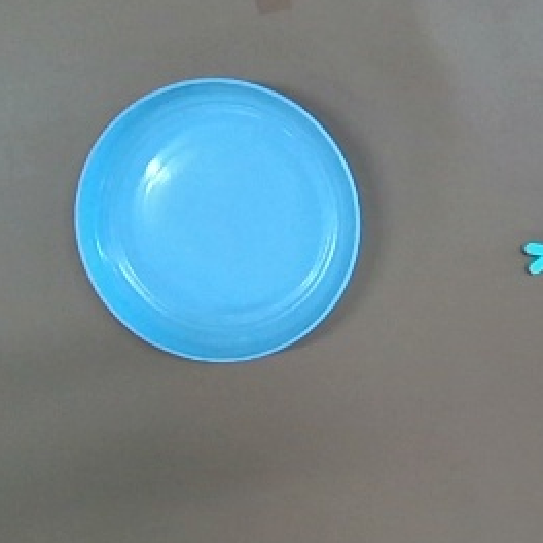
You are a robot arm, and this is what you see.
Operator: How wide must the gripper open to fit around the blue plate @ <214, 196>? Report lengths in meters. Answer in JSON.
Robot: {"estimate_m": 0.196}
Operator: From where this photo was taken, how far away is the blue plate @ <214, 196>? Report lengths in meters. Answer in JSON.
Robot: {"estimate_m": 0.568}
